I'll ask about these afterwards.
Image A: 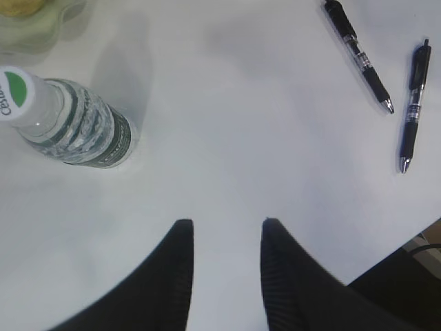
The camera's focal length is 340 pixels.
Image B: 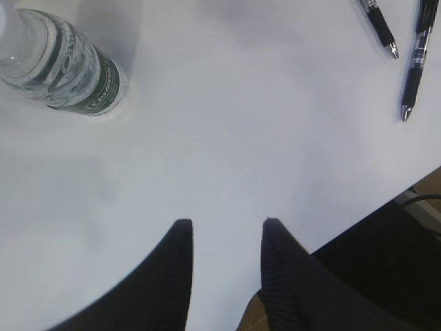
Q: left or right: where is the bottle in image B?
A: left
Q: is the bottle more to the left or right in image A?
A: left
